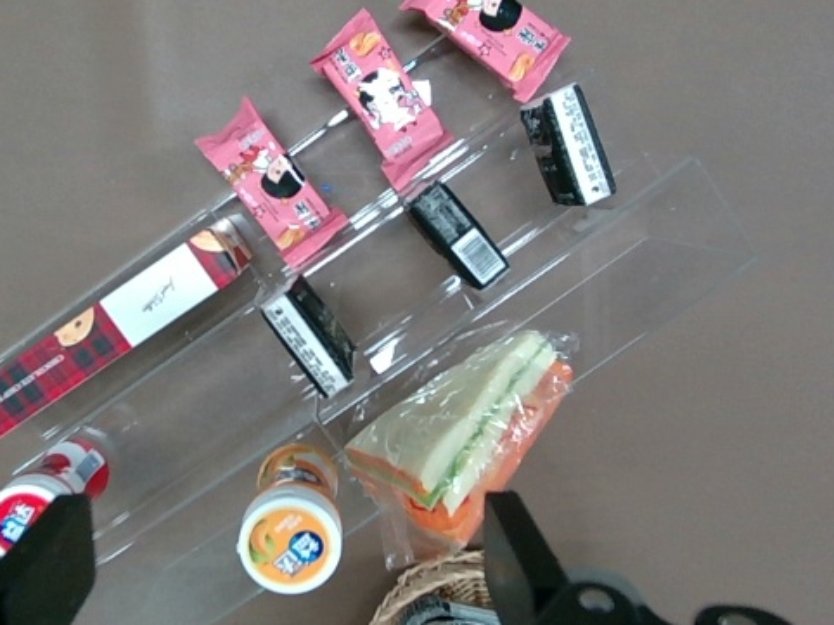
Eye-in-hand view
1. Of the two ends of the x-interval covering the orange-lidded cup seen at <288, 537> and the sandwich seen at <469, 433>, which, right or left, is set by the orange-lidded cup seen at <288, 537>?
Left
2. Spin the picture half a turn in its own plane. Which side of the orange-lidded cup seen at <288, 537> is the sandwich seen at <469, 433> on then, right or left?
Left
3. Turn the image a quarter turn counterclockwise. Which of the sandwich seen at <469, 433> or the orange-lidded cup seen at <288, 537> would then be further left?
The sandwich
